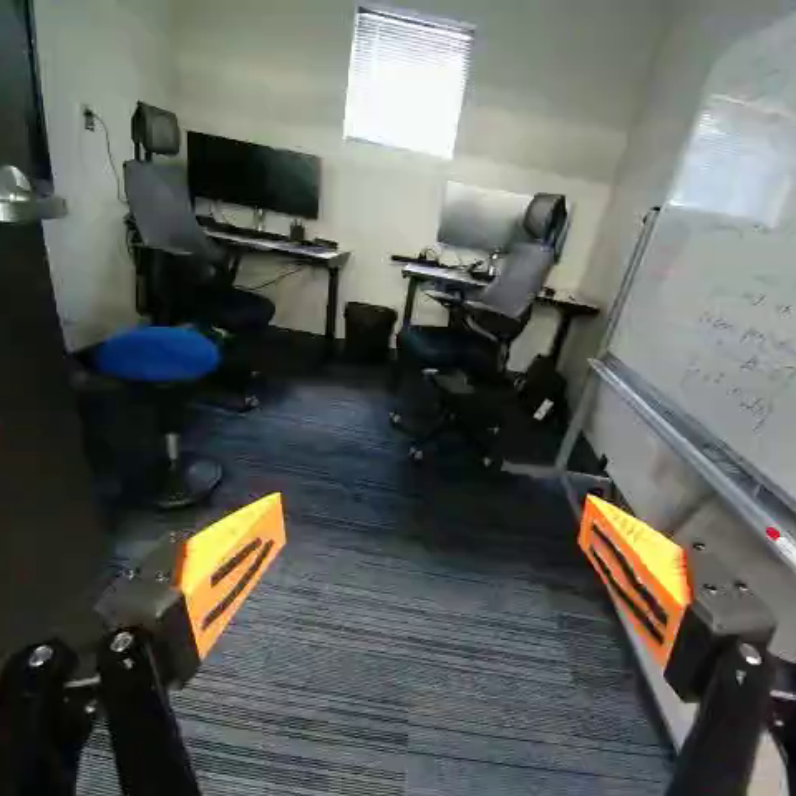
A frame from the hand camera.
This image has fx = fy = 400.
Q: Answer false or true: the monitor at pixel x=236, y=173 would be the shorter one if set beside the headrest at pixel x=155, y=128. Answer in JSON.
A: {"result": "false"}
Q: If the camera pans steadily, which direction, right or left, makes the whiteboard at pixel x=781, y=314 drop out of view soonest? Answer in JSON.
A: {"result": "left"}
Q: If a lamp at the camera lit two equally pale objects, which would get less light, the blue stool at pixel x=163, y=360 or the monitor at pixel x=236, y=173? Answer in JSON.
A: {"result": "the monitor"}
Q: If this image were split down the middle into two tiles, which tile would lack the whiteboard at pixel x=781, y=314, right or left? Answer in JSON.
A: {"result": "left"}
